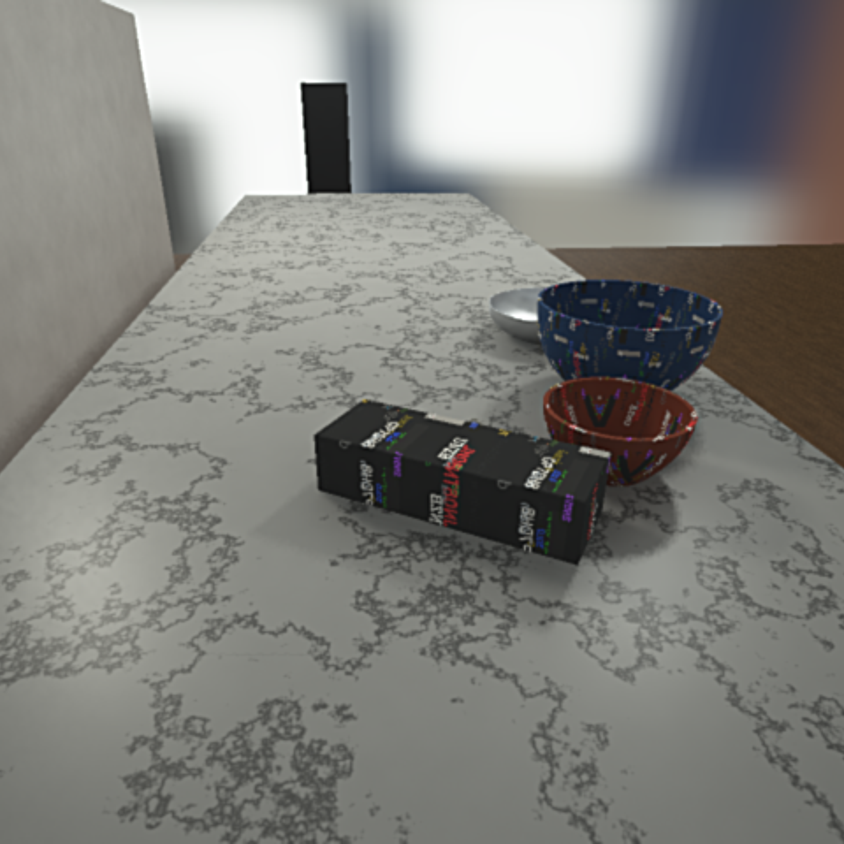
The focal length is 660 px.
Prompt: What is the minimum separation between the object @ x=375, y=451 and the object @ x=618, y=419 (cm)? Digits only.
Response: 0.8

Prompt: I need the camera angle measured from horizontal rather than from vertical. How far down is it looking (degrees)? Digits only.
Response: 26

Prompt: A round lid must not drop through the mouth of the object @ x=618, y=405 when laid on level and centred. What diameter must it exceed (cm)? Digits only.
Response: 9.4

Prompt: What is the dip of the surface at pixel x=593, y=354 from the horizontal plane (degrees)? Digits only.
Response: 80

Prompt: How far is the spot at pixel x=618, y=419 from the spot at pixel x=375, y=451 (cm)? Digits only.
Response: 19.7

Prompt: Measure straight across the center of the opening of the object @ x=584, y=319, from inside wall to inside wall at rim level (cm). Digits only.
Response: 14.5

